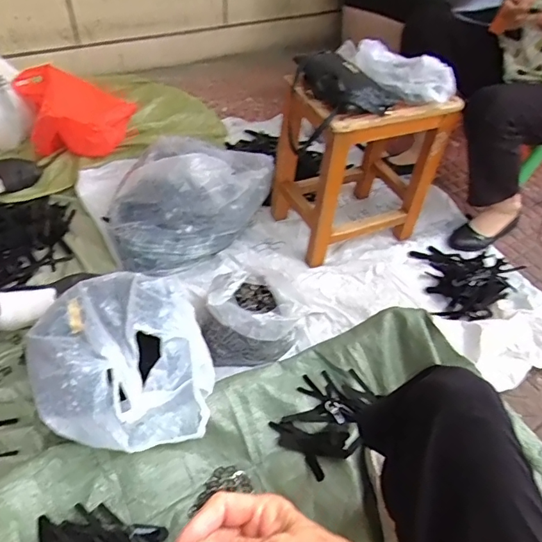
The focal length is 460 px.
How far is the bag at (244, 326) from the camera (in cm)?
91.7
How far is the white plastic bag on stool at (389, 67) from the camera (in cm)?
94.8
